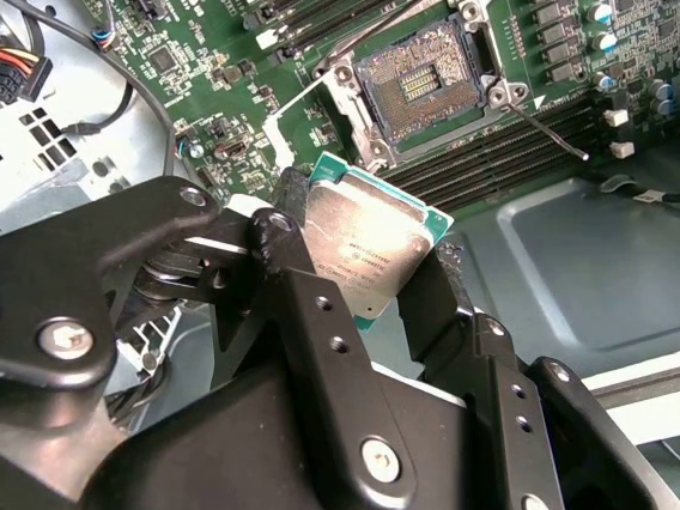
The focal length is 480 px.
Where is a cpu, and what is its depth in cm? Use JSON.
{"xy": [372, 241], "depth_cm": 14.5}
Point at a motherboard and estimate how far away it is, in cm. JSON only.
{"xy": [188, 30], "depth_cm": 24.9}
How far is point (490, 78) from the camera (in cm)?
25.3
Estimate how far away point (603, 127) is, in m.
0.261
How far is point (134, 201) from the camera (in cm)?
9.7
